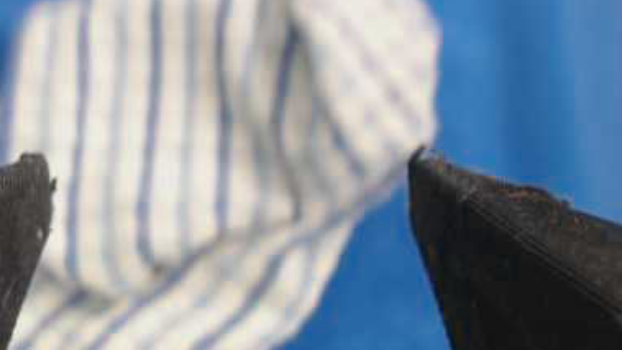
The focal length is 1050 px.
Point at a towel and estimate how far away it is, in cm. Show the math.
Position in the image: (227, 96)
Opposite edges: (8, 62), (316, 305)
Size in the image = sqrt((316 - 8)^2 + (305 - 62)^2) = 392 px
True size ≈ 14.9 cm
Depth = focal length * true size / size in the image = 1050 * 14.9 / 392 = 39.9 cm
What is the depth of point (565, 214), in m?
0.126
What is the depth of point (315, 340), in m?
0.384
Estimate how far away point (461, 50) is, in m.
0.436
